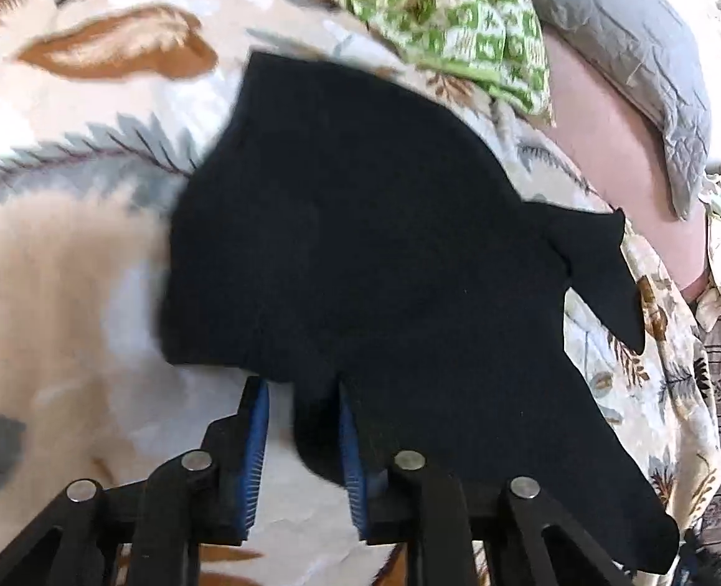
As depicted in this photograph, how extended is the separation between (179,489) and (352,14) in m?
0.469

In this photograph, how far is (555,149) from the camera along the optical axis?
52.2 centimetres

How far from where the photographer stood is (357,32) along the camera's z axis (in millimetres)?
347

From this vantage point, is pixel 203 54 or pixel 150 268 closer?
pixel 150 268

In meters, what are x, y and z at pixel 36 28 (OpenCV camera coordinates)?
(-0.237, -0.207, 0.159)

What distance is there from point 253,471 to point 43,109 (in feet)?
0.747

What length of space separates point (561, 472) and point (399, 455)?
0.667ft

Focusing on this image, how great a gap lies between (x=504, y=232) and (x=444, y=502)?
24.3 centimetres

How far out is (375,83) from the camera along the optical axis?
27.1 cm

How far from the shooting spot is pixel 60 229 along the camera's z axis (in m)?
0.132

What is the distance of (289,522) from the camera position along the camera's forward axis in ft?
0.465

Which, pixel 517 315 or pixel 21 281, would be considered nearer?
pixel 21 281

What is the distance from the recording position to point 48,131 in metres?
0.145

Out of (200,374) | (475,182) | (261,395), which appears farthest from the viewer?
(475,182)

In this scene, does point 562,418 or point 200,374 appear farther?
point 562,418

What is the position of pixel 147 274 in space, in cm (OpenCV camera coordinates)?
(-9.1, -0.8, 14.7)

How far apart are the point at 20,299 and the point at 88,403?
55 mm

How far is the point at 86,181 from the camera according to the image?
5.78 inches

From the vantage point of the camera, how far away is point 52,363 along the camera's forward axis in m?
0.113

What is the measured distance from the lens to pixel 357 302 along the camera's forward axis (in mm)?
191

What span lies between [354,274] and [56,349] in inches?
5.69

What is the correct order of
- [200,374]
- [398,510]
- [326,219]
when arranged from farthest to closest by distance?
[326,219], [200,374], [398,510]

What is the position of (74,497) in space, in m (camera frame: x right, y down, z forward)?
(-0.055, 0.043, 0.053)
